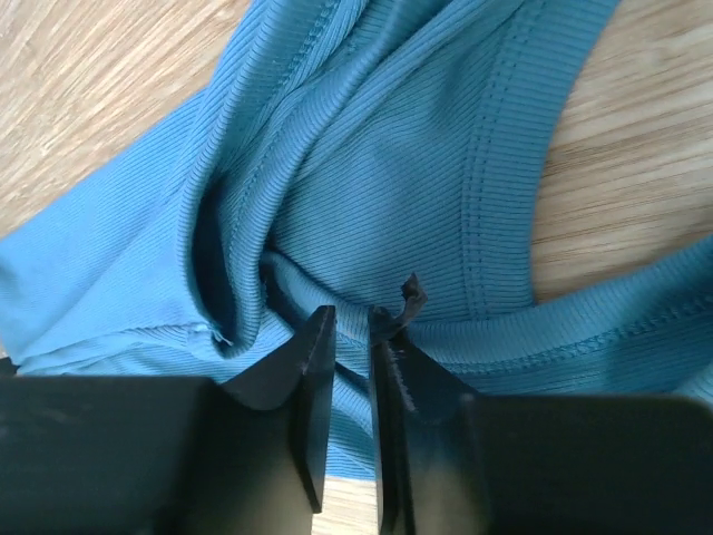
By my estimate, the spot at (x=370, y=177) is one hundred twenty-nine millimetres from the camera.
From the lens, the spot at (x=599, y=285) is about one hundred eleven millimetres away.
The spot at (x=554, y=224) has a depth from the camera of one hundred fourteen millimetres.
